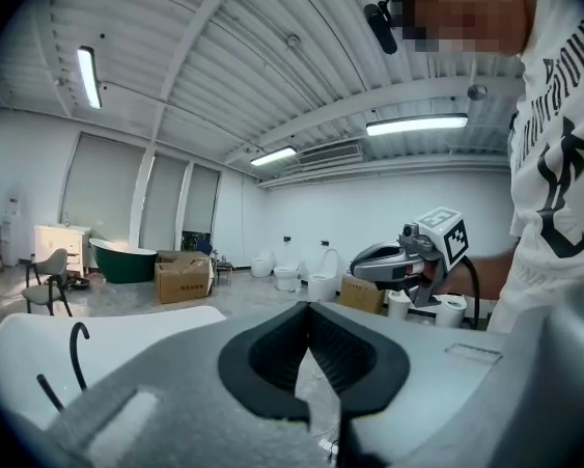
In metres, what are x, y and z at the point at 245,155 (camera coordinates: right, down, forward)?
(-1.022, -1.688, 3.099)

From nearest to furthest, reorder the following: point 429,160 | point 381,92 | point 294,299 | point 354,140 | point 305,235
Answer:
point 381,92 → point 429,160 → point 354,140 → point 294,299 → point 305,235

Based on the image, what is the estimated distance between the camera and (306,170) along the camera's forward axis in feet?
11.36

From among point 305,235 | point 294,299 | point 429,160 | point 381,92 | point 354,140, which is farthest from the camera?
point 305,235

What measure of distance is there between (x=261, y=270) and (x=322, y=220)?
6.689 feet

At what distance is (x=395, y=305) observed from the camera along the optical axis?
194.7cm

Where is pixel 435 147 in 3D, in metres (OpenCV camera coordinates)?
(2.498, -1.508, 1.896)

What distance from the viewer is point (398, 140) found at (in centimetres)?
207.4

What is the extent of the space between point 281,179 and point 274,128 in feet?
5.23

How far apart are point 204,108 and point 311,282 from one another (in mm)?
3497

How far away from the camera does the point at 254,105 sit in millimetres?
1856

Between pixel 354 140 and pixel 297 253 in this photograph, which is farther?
pixel 297 253

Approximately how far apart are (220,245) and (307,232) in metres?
2.36

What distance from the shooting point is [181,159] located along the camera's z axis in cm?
310.2

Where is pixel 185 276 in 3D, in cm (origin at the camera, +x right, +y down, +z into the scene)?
(-160.9, 64.7, 210.2)

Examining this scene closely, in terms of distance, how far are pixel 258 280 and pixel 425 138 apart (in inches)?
176.48

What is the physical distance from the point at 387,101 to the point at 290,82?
1132 mm

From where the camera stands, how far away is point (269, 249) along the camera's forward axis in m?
4.72

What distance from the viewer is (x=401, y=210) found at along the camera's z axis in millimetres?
2536

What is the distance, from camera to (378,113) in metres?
1.62

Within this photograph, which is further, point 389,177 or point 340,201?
point 340,201

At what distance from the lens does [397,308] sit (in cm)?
192.6

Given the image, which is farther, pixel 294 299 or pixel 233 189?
pixel 233 189
